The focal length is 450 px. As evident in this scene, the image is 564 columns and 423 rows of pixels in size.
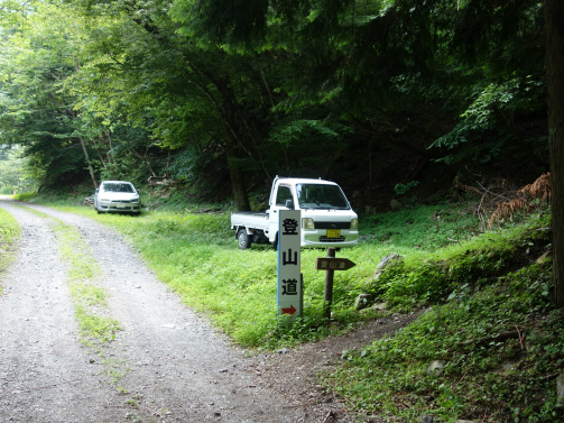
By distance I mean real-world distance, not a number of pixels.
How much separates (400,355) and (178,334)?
3451 millimetres

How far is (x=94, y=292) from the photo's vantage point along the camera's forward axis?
8.58 metres

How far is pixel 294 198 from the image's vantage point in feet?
38.1

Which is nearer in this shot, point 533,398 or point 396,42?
point 533,398

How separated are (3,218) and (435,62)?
52.5 ft

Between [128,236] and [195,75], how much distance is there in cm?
584

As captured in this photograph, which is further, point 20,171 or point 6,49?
point 20,171

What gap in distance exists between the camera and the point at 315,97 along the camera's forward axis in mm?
6405

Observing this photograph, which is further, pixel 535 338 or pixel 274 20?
pixel 274 20

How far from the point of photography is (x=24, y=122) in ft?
100.0

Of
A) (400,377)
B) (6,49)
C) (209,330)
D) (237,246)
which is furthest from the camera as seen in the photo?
(6,49)

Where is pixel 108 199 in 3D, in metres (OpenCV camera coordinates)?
(-8.23, -0.57, 21.51)

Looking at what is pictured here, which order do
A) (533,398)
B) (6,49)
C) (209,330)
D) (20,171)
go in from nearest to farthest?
(533,398) → (209,330) → (6,49) → (20,171)

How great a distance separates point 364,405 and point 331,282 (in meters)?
2.67

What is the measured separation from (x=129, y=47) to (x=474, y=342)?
1231 cm

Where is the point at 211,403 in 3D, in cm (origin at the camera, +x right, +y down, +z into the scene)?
(-72, 196, 453)

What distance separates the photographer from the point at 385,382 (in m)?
4.59

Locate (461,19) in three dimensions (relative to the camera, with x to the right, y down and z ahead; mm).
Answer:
(2306, -2458, 5780)

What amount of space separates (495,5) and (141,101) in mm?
11862

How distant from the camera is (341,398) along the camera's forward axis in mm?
4546

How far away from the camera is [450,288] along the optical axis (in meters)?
6.33

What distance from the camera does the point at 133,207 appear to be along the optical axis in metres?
21.9

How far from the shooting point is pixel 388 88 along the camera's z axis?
617 centimetres
